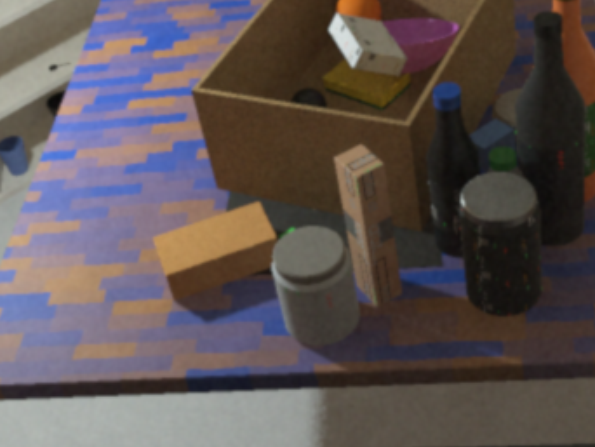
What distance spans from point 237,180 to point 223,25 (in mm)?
445

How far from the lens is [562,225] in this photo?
4.310 feet

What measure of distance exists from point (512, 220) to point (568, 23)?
0.242m

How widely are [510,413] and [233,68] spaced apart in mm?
897

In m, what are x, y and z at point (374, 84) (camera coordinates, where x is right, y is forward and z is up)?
(0.113, 1.586, 0.202)

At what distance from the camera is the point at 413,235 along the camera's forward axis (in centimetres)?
138.5

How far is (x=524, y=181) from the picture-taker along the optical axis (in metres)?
1.202

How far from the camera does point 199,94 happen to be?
4.582 feet

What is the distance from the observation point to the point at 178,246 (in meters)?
1.369

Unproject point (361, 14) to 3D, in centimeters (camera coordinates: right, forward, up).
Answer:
(9.2, 155.3, 29.9)

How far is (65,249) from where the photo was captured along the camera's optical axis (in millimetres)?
1468

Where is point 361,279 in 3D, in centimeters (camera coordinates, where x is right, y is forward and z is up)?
(7.5, 131.2, -6.5)

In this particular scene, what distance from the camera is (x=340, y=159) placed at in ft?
3.930

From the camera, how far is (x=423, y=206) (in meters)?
1.377

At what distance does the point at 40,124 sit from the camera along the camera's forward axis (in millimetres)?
2875
